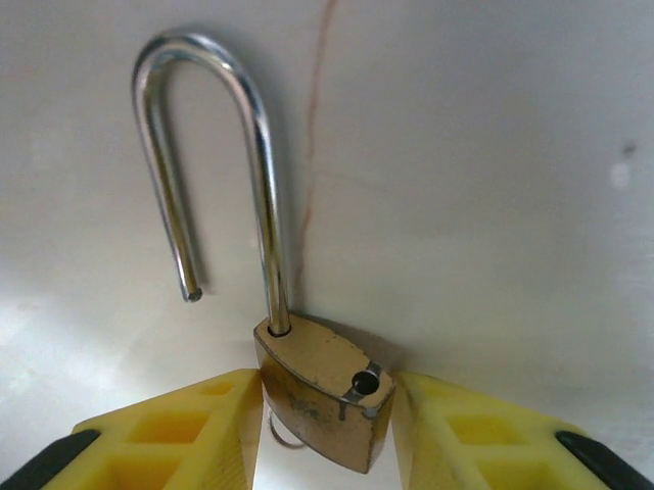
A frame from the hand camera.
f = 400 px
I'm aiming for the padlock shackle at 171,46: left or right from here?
left
